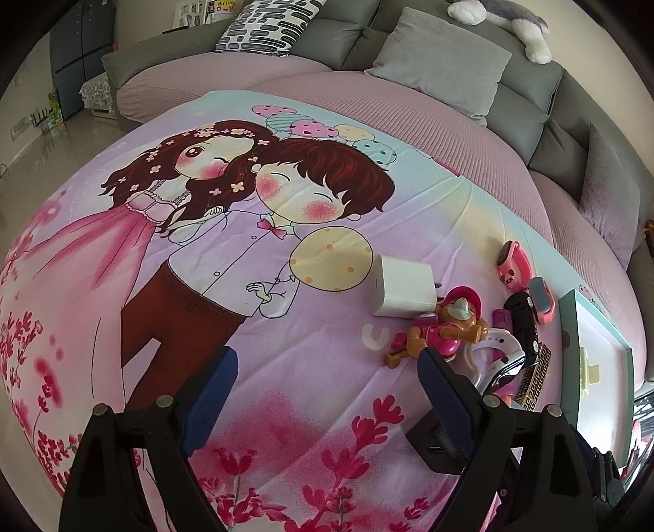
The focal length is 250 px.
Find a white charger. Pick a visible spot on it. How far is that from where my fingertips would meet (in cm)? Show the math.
Where the fingertips would meet: at (325, 347), depth ≈ 13.1 cm
White charger: at (399, 289), depth ≈ 16.4 cm
Ahead = object depth − fingertip depth = 16.4 − 13.1 = 3.3 cm
Right of the fingertips ≈ 4.9 cm
Down from the fingertips ≈ -3.0 cm
Total distance = √(ahead² + right² + down²) = √(3.3² + 4.9² + (-3.0)²) = 6.6 cm
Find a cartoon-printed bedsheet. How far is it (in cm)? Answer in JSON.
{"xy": [245, 254], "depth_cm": 18.4}
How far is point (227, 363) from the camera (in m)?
0.101
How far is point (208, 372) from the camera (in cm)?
8.8
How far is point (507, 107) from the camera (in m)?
0.532
